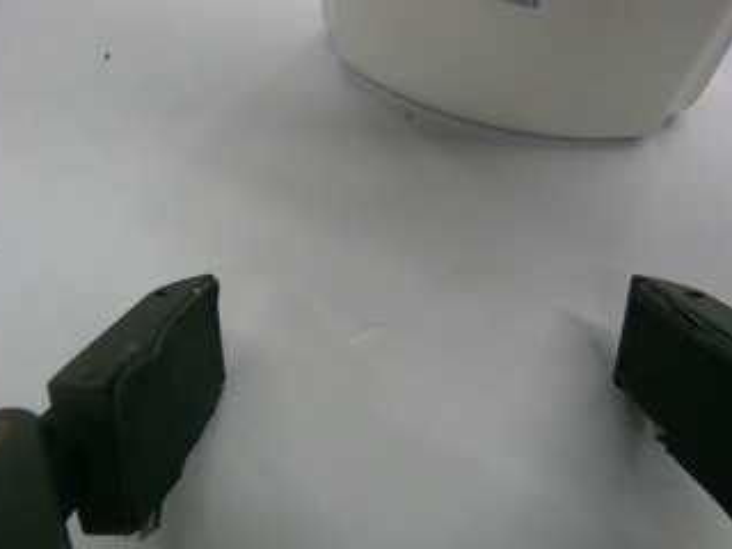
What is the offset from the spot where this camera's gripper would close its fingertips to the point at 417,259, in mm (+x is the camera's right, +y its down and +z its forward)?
(0, -10, 1)

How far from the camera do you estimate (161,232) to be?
118mm

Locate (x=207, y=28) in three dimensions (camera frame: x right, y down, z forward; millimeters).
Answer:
(-48, -74, 150)

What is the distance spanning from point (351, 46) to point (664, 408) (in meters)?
0.11

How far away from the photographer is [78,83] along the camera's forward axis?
14.1 centimetres

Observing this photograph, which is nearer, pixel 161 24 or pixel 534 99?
pixel 534 99

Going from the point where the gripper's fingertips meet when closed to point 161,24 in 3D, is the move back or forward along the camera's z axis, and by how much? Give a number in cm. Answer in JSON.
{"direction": "forward", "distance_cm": 4.0}

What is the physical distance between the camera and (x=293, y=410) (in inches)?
3.87

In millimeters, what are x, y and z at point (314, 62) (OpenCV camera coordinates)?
(-15, -61, 143)

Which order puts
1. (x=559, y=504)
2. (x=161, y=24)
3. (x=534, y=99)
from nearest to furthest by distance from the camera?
(x=559, y=504) → (x=534, y=99) → (x=161, y=24)

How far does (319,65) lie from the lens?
14.2 cm

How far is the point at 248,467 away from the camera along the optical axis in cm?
9.4

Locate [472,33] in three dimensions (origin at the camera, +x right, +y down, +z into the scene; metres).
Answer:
(0.023, -0.052, 0.106)

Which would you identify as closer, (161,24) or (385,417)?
(385,417)

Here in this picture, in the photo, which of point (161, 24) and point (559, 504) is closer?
point (559, 504)

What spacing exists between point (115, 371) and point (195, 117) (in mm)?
92

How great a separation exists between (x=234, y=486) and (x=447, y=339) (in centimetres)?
5.0

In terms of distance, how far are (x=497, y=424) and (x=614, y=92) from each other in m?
0.08

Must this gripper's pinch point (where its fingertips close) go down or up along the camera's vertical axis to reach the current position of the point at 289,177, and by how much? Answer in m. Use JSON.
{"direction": "up", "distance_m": 0.031}

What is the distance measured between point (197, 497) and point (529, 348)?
7.1 centimetres

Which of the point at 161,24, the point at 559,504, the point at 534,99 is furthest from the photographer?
the point at 161,24

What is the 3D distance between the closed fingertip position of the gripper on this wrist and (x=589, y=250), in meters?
0.04

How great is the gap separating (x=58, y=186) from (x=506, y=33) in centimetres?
11.2

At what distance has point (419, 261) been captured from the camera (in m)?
0.11

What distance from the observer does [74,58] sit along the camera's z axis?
0.478ft

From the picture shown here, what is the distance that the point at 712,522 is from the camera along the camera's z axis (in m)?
0.09

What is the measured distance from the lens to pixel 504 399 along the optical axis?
0.322 feet
